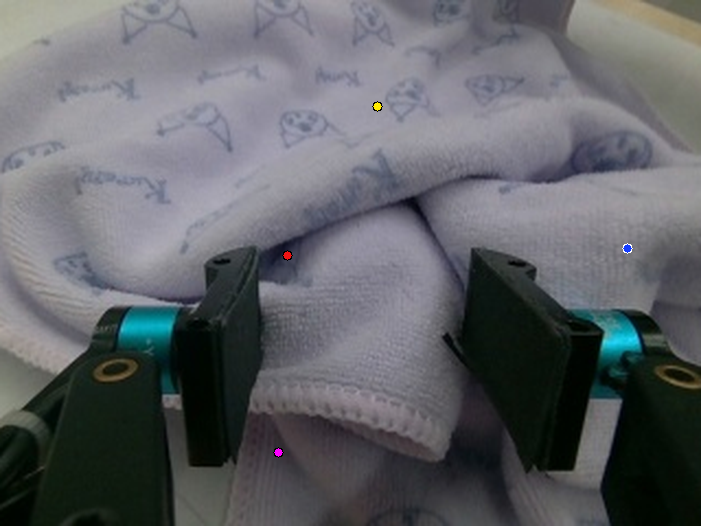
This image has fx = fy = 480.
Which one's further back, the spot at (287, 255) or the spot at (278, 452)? The spot at (287, 255) is the farther one.
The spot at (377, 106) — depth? Somewhere near 0.208 m.
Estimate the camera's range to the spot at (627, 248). Maybe 0.116 m.
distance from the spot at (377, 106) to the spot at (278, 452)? Looks like 0.155 m.
